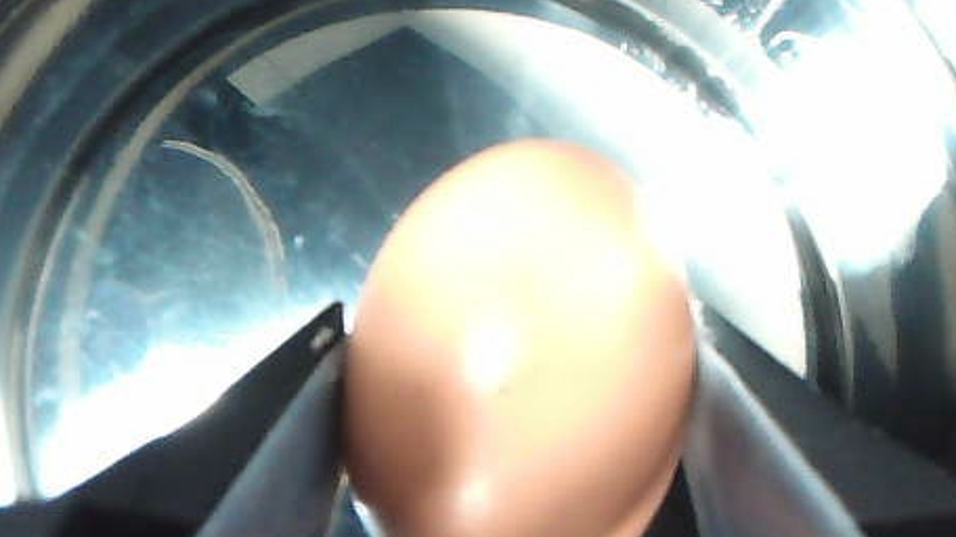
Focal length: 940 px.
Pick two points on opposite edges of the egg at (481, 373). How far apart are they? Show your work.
True size ≈ 3.9 cm
Opposite edges: (346, 373), (692, 373)
Size in the image = 692 − 346 = 346 px
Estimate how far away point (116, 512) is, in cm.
6.5
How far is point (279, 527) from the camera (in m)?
0.10
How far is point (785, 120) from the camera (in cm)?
16.8
